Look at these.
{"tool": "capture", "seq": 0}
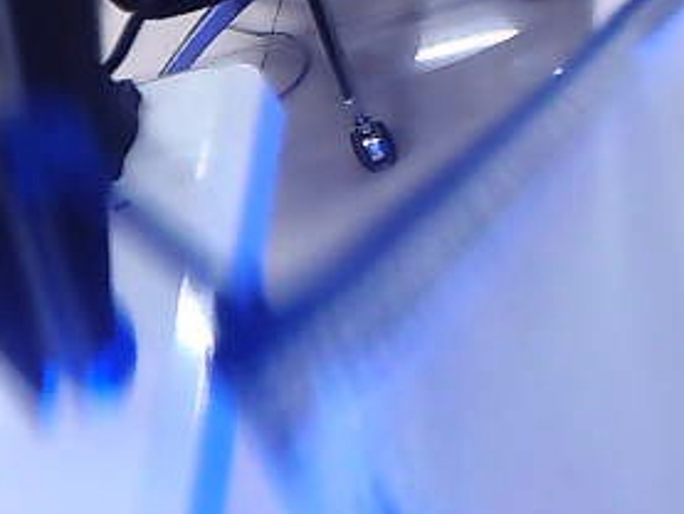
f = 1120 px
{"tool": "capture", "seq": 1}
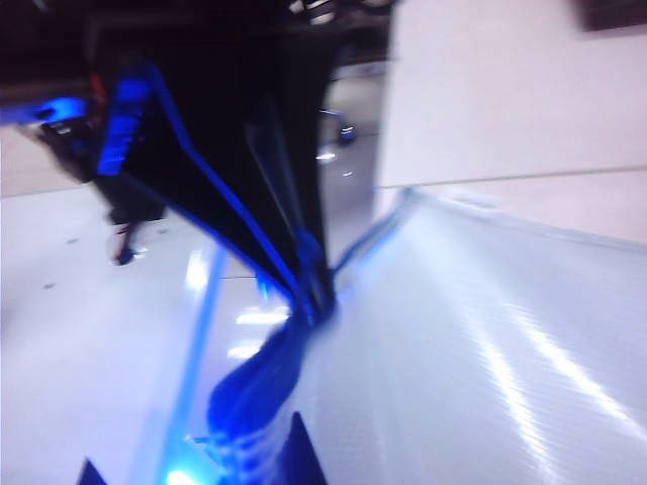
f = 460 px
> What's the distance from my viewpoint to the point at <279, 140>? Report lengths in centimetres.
14.4
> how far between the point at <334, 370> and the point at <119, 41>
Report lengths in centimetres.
23.3
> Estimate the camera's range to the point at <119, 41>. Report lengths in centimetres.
11.1
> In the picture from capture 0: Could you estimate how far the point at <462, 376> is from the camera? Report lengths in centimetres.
33.3
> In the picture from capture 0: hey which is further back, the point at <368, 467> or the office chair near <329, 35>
office chair near <329, 35>
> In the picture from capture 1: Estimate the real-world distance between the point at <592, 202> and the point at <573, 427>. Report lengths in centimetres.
16.7
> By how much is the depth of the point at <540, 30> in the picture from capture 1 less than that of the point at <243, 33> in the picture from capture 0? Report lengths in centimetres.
142.0
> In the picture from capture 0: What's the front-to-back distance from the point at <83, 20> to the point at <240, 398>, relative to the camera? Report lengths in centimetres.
25.0
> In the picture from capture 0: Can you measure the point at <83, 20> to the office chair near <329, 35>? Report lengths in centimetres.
169.5
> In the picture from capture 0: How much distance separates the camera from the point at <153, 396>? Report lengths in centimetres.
37.8
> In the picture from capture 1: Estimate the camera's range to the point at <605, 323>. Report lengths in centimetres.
27.6
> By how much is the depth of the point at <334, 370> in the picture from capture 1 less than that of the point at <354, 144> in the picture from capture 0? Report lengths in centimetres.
130.7
